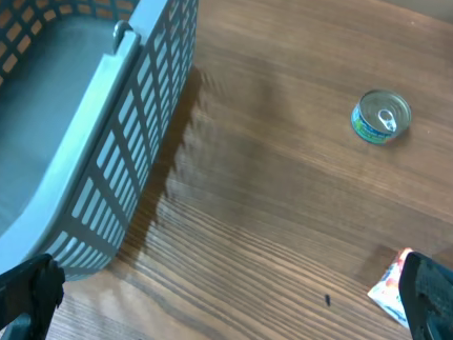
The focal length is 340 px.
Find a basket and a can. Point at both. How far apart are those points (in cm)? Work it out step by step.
Basket: at (39, 81), depth ≈ 47.0 cm
Can: at (381, 114), depth ≈ 47.8 cm
Gap across the image ≈ 47.9 cm
Depth gap = 47.8 - 47.0 = 0.8 cm
Straight-line distance = sqrt(gap across the image^2 + depth gap^2) = sqrt(47.9^2 + 0.8^2) = 47.9 cm
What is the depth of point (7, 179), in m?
0.408
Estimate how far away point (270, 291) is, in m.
0.397
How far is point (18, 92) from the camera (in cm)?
45.7
